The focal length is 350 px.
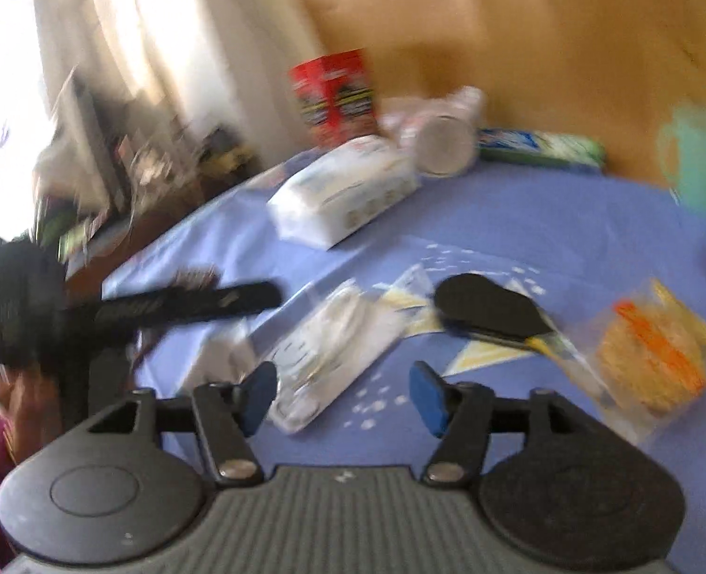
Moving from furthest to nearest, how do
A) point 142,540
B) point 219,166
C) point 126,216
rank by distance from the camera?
point 219,166
point 126,216
point 142,540

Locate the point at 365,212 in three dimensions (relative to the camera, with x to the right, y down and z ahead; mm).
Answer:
(14, -79, 367)

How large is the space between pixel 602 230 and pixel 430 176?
0.770ft

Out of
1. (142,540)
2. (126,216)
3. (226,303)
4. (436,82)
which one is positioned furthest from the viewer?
(126,216)

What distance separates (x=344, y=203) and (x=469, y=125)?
0.21 m

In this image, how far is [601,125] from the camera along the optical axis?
353 millimetres

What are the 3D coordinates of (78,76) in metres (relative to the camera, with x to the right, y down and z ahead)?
(-0.612, -0.475, 0.495)

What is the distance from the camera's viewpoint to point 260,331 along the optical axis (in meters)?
0.28

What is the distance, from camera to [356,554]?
0.04 metres

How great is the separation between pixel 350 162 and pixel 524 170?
222 mm

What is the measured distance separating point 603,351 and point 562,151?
1.060 ft

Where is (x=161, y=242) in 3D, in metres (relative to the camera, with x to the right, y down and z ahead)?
(-0.312, -0.073, 0.510)

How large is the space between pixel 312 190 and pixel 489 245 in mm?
181

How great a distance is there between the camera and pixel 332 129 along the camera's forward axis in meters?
0.48

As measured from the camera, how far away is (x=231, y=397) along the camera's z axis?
88mm

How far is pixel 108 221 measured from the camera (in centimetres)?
64.6

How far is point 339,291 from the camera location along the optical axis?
0.941 ft

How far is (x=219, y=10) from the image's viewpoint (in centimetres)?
56.6

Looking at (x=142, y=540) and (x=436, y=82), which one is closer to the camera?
(x=142, y=540)

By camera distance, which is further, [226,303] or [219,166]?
[219,166]

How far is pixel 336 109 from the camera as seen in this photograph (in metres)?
0.46

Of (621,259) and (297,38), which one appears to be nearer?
(621,259)

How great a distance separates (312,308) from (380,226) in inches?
5.08
